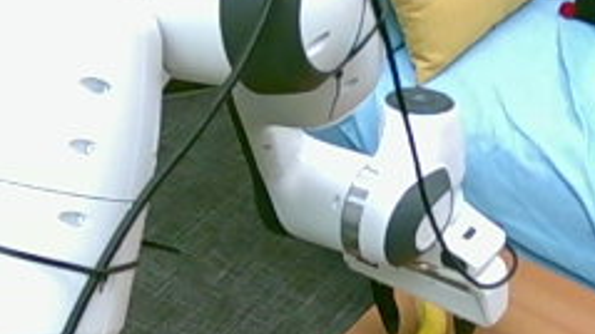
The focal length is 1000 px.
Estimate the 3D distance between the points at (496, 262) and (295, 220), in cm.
23.6
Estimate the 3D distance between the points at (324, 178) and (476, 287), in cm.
21.8
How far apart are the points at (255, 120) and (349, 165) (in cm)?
14.2
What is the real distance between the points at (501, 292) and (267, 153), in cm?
33.0
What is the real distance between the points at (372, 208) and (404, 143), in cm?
7.2
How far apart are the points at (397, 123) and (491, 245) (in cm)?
17.7
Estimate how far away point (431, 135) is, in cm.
94.3
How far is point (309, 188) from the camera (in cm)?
93.0
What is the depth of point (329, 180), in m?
0.931
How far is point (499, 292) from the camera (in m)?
1.074
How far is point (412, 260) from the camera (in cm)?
93.4
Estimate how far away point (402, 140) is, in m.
0.938
